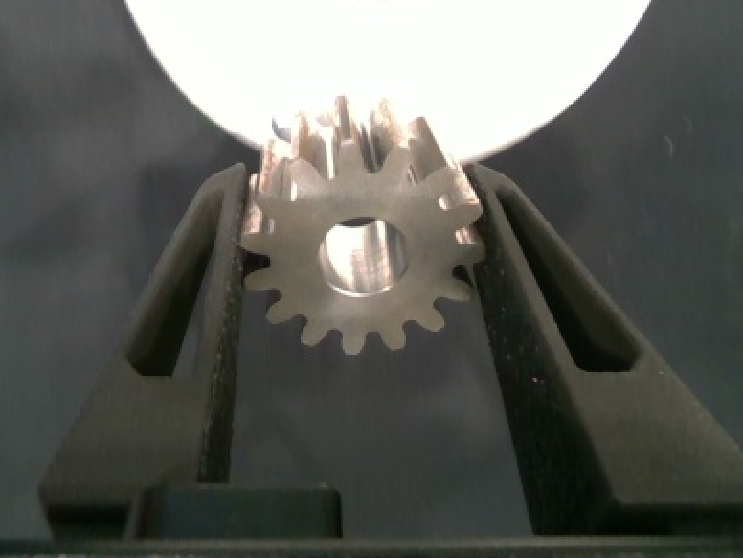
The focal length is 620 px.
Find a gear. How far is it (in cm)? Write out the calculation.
Location: (360, 213)
Endpoints: (252, 203), (484, 253)
Size in the image = √((484 - 252)² + (253 - 203)²) = 237 px
Actual size ≈ 3.9 cm
Depth = focal length · actual size / size in the image = 620 · 3.9 / 237 = 10.2 cm
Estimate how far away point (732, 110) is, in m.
0.16
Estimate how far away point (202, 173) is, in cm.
18.0
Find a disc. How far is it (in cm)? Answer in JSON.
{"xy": [481, 48], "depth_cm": 15.5}
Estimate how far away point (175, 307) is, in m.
0.09
